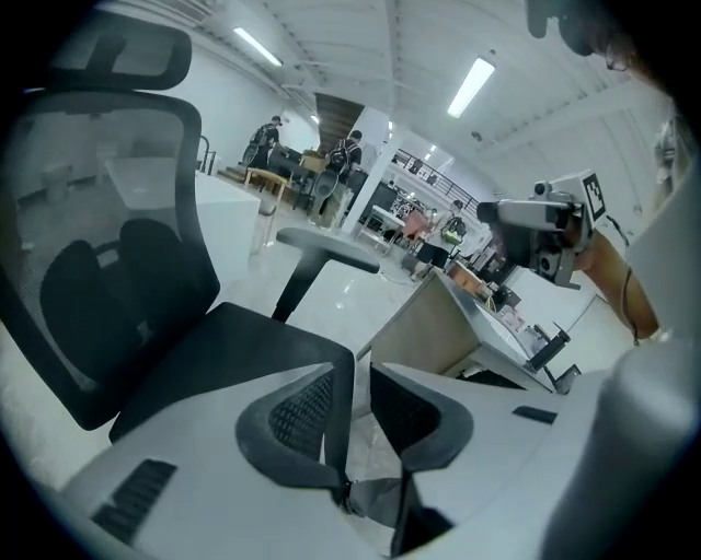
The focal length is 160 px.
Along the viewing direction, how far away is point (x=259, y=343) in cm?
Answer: Estimated at 39 centimetres.
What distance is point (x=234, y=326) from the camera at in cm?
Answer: That's 40 centimetres.
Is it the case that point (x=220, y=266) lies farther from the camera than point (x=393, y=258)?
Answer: No.
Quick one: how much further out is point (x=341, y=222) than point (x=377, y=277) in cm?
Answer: 121 centimetres behind.
